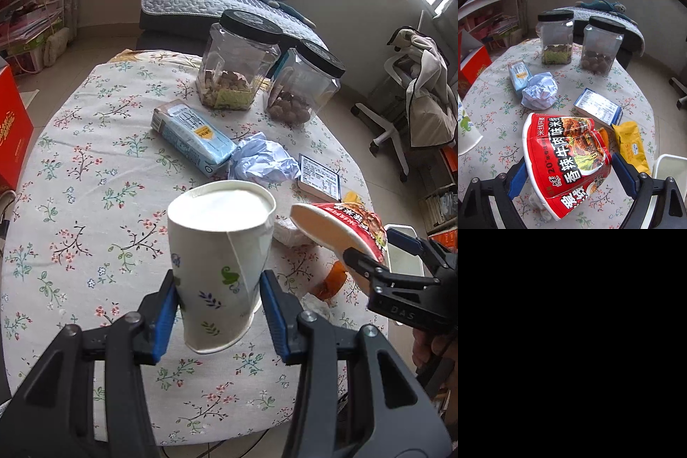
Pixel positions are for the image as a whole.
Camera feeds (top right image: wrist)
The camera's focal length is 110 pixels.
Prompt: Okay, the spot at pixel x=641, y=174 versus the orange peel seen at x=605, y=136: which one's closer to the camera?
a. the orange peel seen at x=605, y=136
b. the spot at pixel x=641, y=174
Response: b

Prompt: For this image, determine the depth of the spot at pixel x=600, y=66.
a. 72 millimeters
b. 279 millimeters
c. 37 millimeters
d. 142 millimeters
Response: b

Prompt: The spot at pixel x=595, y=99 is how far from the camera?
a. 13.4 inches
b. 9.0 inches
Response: b

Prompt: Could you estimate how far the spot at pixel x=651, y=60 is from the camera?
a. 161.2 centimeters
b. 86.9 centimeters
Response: b

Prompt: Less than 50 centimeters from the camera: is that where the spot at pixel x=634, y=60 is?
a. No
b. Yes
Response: a

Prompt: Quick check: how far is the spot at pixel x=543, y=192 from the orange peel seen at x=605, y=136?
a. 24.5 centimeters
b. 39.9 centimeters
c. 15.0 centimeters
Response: c

